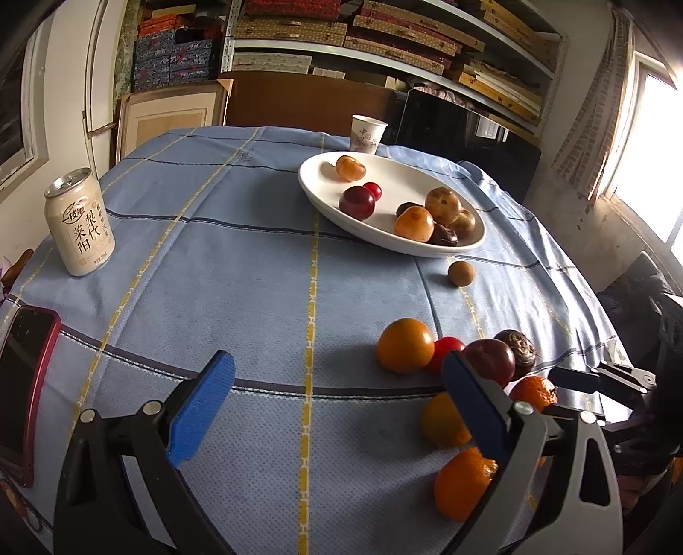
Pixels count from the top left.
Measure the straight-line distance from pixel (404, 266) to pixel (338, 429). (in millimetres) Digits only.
174
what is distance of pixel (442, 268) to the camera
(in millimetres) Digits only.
276
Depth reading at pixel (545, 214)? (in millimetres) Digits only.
1251
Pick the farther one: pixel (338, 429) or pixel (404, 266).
pixel (404, 266)
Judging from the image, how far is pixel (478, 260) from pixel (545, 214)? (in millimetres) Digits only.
1535
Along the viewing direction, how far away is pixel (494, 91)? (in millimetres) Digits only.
972
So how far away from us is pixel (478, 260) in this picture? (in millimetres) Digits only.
311
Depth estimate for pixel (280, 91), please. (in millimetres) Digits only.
1007
